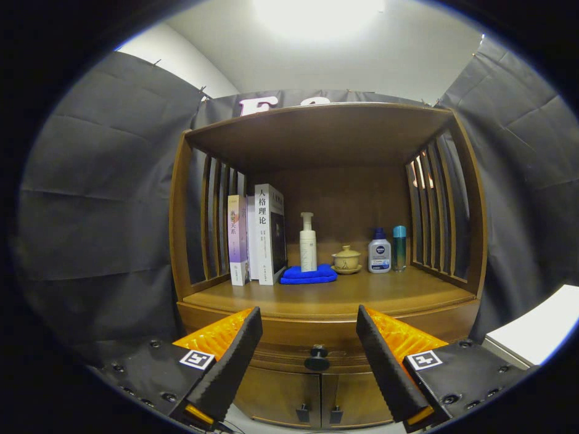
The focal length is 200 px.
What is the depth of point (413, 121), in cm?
31.8
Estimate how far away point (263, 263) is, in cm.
44.7
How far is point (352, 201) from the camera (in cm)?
62.4
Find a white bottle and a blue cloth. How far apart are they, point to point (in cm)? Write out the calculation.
White bottle: pixel (307, 245), depth ≈ 52.0 cm
Blue cloth: pixel (324, 275), depth ≈ 46.0 cm
Gap across the image ≈ 8.5 cm
Depth gap = 52.0 − 46.0 = 6.0 cm
Distance = √(gap across the image² + depth gap²) = √(8.5² + 6.0²) = 10.4 cm
